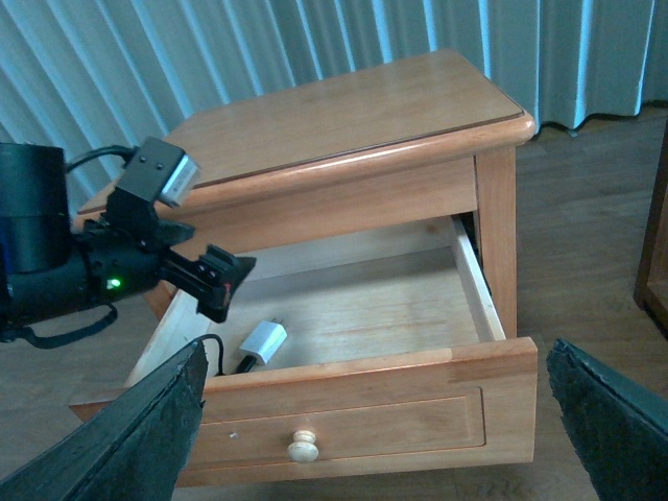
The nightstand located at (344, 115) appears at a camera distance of 49.4 cm.
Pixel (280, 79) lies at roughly 134.5 cm from the camera.
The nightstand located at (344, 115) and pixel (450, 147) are 16.8 cm apart.
